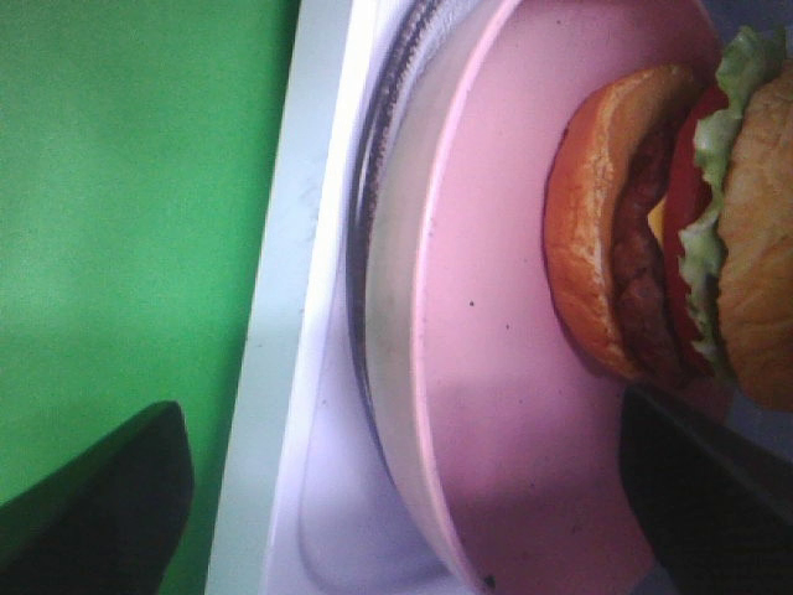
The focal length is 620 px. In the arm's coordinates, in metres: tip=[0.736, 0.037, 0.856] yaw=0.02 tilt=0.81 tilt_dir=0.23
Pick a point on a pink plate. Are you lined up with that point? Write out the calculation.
Pink plate: pixel (497, 420)
Spot straight below the gripper: (182, 340)
Error right in the image ~ 0.080 m
Error up in the image ~ -0.034 m
Image right, in the arm's axes = (cos(yaw), sin(yaw)) = (cos(0.02), sin(0.02)) = (1.000, 0.020)
Image up, in the arm's axes = (-sin(yaw), cos(yaw)) = (-0.020, 1.000)
Move = error right * image right + error up * image up = 0.080 * (1.000, 0.020) + (-0.034) * (-0.020, 1.000) = (0.081, -0.032) m
Target = tip + move = (0.736, 0.037) + (0.081, -0.032) = (0.817, 0.005) m
Distance to move = sqrt(0.081**2 + (-0.032)**2) = 0.087 m
Lined up (within 0.02 m)? 0.087 >= 0.02, so no
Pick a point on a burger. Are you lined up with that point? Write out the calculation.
Burger: pixel (667, 222)
Spot straight below the gripper: (182, 340)
Error right in the image ~ 0.101 m
Error up in the image ~ 0.034 m
Image right, in the arm's axes = (cos(yaw), sin(yaw)) = (cos(0.02), sin(0.02)) = (1.000, 0.020)
Image up, in the arm's axes = (-sin(yaw), cos(yaw)) = (-0.020, 1.000)
Move = error right * image right + error up * image up = 0.101 * (1.000, 0.020) + 0.034 * (-0.020, 1.000) = (0.100, 0.036) m
Target = tip + move = (0.736, 0.037) + (0.100, 0.036) = (0.836, 0.073) m
Distance to move = sqrt(0.100**2 + 0.036**2) = 0.106 m
Lined up (within 0.02 m)? 0.106 >= 0.02, so no
